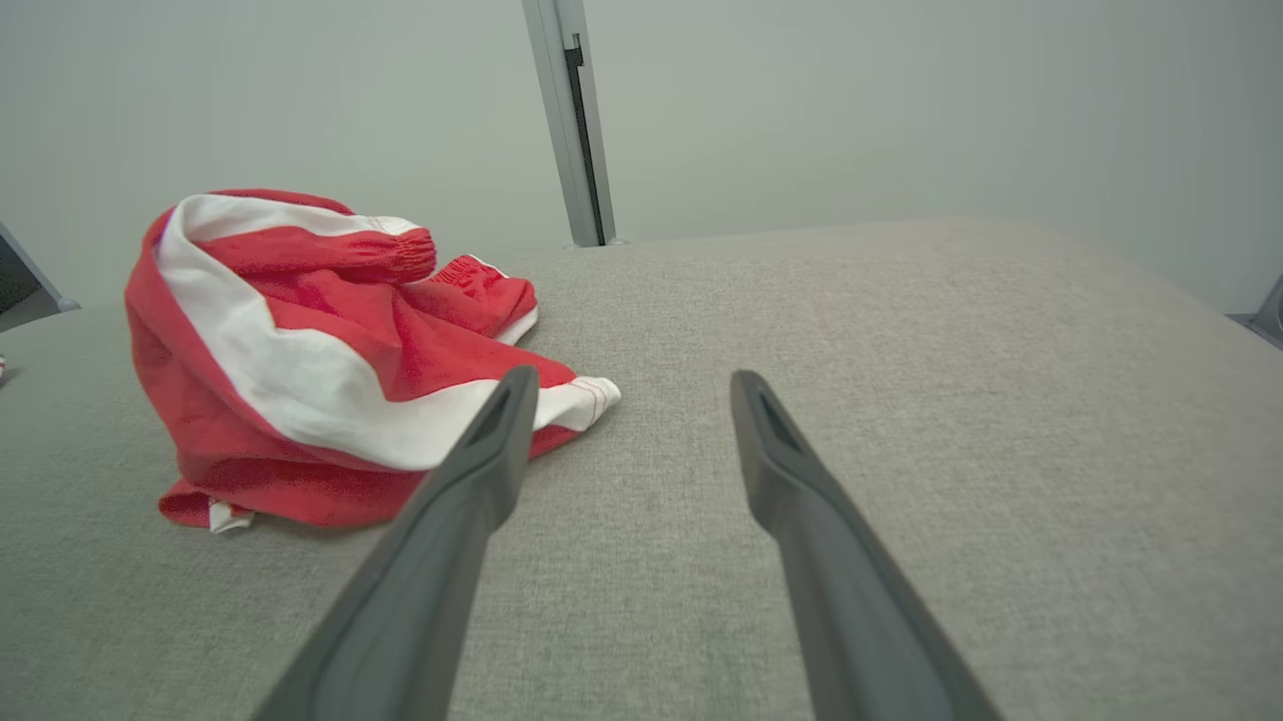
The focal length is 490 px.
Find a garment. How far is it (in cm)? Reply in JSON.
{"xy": [302, 359], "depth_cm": 14.8}
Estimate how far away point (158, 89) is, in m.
0.602
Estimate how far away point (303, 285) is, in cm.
17.0
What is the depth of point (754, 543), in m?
0.169
